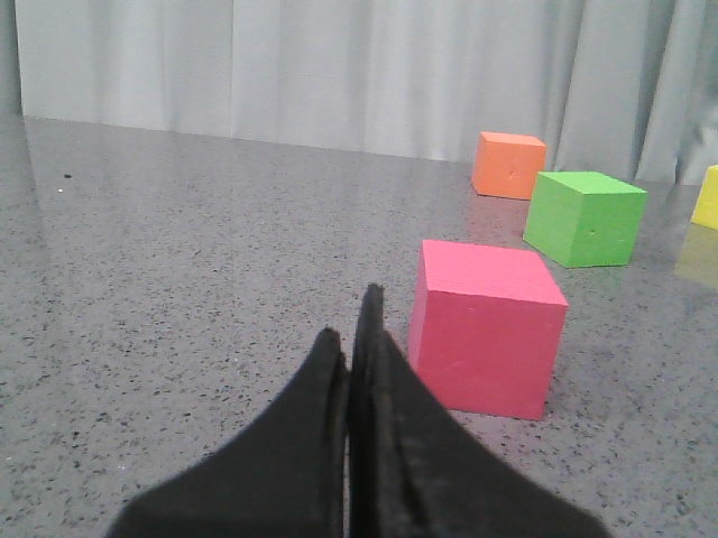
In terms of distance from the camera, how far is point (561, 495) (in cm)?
21.2

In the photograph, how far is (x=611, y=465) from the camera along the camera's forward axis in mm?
232

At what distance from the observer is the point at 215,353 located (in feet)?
0.922

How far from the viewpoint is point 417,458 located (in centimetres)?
6.8

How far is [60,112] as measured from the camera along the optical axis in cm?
76.4

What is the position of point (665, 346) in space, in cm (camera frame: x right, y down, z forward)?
(18.1, 6.1, 32.8)

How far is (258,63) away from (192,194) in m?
0.283

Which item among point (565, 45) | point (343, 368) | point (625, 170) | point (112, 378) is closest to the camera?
point (343, 368)

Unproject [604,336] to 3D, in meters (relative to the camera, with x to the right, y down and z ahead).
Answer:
(0.147, 0.056, 0.333)

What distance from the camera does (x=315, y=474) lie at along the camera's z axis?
0.062 meters

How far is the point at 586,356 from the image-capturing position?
0.310 metres

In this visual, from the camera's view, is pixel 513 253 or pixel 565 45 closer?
pixel 513 253

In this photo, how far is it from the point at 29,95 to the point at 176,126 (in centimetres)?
20.4

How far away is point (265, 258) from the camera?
0.396 m

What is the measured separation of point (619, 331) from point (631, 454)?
117 millimetres

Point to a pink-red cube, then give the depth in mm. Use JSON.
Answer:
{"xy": [485, 325], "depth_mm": 240}

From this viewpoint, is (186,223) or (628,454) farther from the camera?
(186,223)

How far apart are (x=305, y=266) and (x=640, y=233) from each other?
13.33 inches
